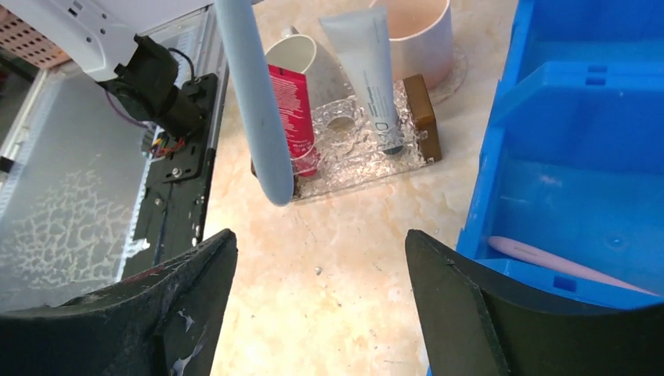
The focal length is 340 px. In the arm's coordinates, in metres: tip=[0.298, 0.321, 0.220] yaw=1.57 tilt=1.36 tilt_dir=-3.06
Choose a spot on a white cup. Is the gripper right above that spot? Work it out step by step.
White cup: pixel (418, 17)
Going straight down, the gripper lands at: (395, 305)
Offset right in the image ≈ 0.062 m
Offset up in the image ≈ 0.296 m
Image right, in the arm's axes = (cos(yaw), sin(yaw)) = (cos(1.57), sin(1.57)) = (0.001, 1.000)
Image up, in the arm's axes = (-sin(yaw), cos(yaw)) = (-1.000, 0.001)
Move = offset right · image right + offset up · image up = 0.062 · (0.001, 1.000) + 0.296 · (-1.000, 0.001) = (-0.296, 0.062) m
New position = tip + move = (0.298, 0.321) + (-0.296, 0.062) = (0.002, 0.383) m
Length of the move = √((-0.296)² + 0.062²) = 0.302 m
Lined up (within 0.02 m)? 0.302 ≥ 0.02, so no
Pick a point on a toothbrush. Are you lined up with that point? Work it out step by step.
Toothbrush: pixel (510, 247)
Going straight down, the gripper lands at: (395, 305)
Offset right in the image ≈ 0.108 m
Offset up in the image ≈ 0.042 m
Image right, in the arm's axes = (cos(yaw), sin(yaw)) = (cos(1.57), sin(1.57)) = (0.001, 1.000)
Image up, in the arm's axes = (-sin(yaw), cos(yaw)) = (-1.000, 0.001)
Move = offset right · image right + offset up · image up = 0.108 · (0.001, 1.000) + 0.042 · (-1.000, 0.001) = (-0.042, 0.108) m
New position = tip + move = (0.298, 0.321) + (-0.042, 0.108) = (0.256, 0.429) m
Length of the move = √((-0.042)² + 0.108²) = 0.116 m
Lined up (within 0.02 m)? 0.116 ≥ 0.02, so no
